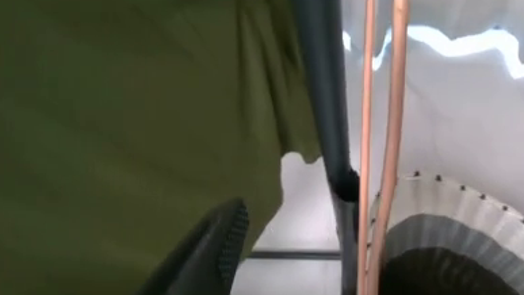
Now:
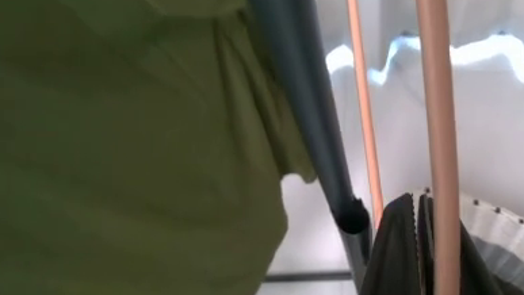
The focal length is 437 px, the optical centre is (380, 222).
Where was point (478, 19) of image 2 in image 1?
[475, 14]
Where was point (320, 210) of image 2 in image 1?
[315, 192]
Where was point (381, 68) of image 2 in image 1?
[377, 54]
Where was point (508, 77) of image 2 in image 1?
[501, 72]
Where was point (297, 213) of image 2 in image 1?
[286, 191]
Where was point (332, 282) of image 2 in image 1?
[318, 261]
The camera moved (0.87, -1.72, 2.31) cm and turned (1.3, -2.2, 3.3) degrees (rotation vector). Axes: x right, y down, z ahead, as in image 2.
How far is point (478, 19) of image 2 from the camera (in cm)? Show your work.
Match in image 1: (475, 14)
Lens distortion: small
Corrected for the turn = (475, 14) rotated by (-1.3, 2.2, -3.3) degrees = (480, 19)
Shift in x = 480 - 478 = 2 px, too small to triangulate
Depth by eye ~ 119.2 cm
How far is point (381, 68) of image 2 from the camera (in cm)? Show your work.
Match in image 1: (377, 54)
Lens distortion: small
Corrected for the turn = (377, 54) rotated by (-1.3, 2.2, -3.3) degrees = (384, 65)
Shift in x = 384 - 381 = 3 px, too small to triangulate
Depth by eye ~ 119.6 cm
